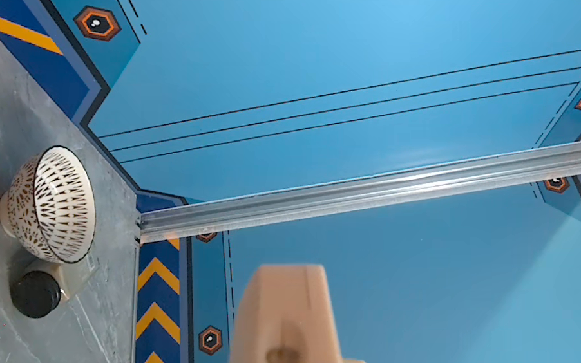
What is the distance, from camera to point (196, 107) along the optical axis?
0.604 m

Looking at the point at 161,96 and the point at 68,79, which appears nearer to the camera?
the point at 68,79

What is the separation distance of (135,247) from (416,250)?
1.712ft

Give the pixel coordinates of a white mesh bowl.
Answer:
(52, 202)

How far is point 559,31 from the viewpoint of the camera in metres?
0.572

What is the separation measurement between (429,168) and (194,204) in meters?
0.462

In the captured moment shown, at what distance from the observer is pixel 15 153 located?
1.496 feet

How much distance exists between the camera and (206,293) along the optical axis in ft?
2.653

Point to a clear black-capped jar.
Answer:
(38, 292)

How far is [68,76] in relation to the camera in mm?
515

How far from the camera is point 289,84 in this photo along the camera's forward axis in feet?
1.931

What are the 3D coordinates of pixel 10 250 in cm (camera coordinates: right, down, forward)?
(-28.6, 6.6, 42.7)

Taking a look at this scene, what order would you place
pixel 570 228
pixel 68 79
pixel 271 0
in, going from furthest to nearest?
pixel 570 228
pixel 68 79
pixel 271 0

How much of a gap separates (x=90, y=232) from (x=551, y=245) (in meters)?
0.758

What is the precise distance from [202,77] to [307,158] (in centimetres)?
26.3

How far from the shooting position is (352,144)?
0.744 meters

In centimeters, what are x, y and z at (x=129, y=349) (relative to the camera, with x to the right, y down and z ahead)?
(-25.6, 24.8, 67.6)

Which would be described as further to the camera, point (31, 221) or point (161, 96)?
point (161, 96)

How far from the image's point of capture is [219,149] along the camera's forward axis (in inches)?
27.57
